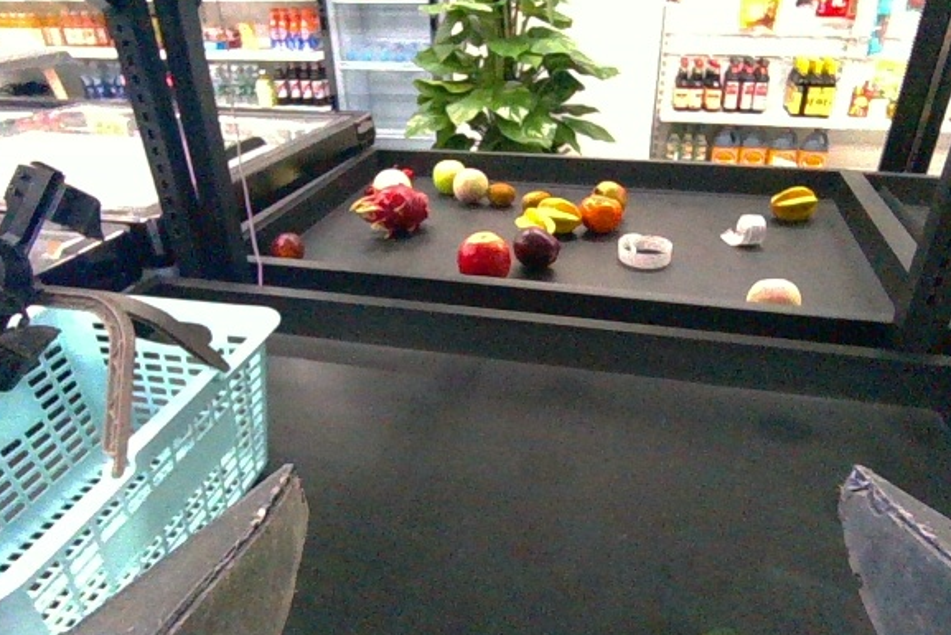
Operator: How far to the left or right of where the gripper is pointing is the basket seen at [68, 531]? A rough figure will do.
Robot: 11 inches to the left
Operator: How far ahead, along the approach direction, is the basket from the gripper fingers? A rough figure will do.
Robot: 9 inches
